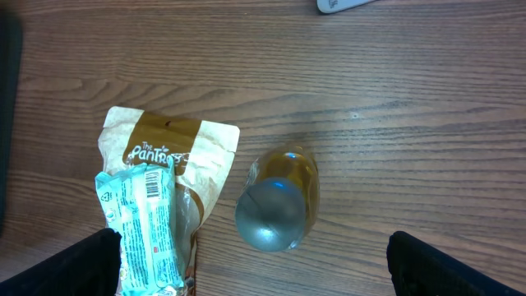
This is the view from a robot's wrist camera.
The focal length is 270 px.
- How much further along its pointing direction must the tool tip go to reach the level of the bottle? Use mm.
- 21 mm
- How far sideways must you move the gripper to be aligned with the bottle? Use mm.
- 7 mm right
